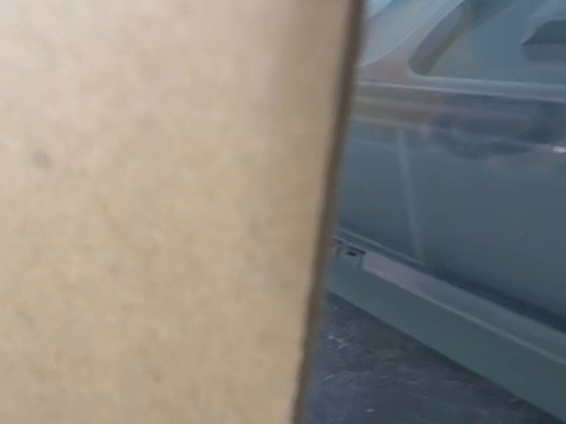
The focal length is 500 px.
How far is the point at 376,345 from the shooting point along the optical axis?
455 mm

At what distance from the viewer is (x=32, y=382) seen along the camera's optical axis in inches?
2.47

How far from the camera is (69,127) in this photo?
4.7 cm

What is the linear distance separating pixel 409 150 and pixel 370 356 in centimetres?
20.3

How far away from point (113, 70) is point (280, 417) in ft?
0.120

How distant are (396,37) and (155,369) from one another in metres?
0.353

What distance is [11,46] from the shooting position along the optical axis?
0.046 meters

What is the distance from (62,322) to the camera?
0.057 m

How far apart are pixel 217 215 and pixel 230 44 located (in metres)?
0.014

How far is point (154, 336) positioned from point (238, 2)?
3.3cm

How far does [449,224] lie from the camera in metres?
0.316

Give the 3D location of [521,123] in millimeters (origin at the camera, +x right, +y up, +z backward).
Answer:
(108, 39, -280)

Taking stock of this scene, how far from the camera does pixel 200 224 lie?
4.7 centimetres

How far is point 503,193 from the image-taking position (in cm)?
28.1

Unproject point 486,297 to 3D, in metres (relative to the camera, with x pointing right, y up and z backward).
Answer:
(0.109, -0.046, -0.320)

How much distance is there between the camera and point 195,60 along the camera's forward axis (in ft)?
0.138

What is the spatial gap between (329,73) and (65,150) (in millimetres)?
27

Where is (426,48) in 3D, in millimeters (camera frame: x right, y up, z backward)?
(84, 95, -352)
